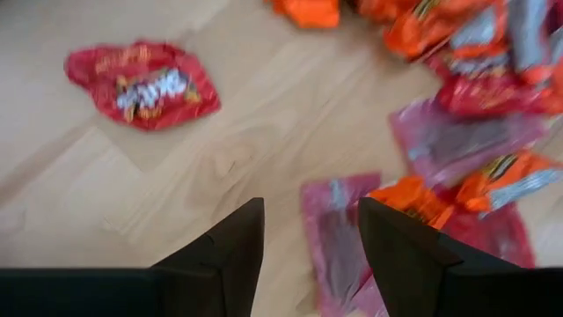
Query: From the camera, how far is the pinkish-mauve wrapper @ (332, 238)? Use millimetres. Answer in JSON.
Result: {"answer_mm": 209}
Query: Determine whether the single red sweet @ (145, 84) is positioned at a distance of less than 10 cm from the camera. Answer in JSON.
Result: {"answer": false}
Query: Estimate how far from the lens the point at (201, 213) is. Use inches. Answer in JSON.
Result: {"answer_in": 7.8}
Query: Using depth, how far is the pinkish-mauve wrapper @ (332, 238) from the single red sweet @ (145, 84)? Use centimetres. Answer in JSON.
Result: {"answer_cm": 16.3}
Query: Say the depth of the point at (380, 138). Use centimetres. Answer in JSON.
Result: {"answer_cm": 21.2}
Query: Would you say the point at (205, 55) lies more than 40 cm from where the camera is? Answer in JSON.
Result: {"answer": false}
